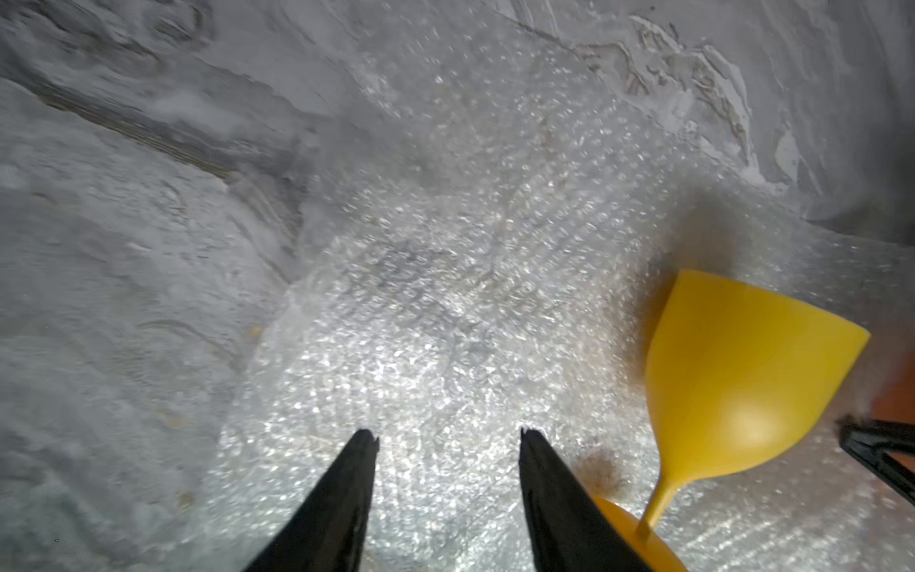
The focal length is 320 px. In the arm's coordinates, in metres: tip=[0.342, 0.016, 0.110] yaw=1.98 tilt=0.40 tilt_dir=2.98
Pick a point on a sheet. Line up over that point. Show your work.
Sheet: at (444, 296)
Where the gripper would land: (414, 340)
Gap right in the image ≈ 0.019 m
Gap up in the image ≈ 0.024 m
Image right, in the arm's axes = (cos(yaw), sin(yaw)) = (cos(1.98), sin(1.98)) = (-0.398, 0.917)
Image up, in the arm's axes = (-sin(yaw), cos(yaw)) = (-0.917, -0.398)
Move = gap right × image right + gap up × image up = 0.019 × (-0.398, 0.917) + 0.024 × (-0.917, -0.398) = (-0.030, 0.008) m
Target = tip + move = (0.342, 0.016) + (-0.030, 0.008) = (0.312, 0.024) m
Length of the move = √((-0.030)² + 0.008²) = 0.031 m
Lined up to begin with (within 0.02 m)? 0.031 ≥ 0.02, so no
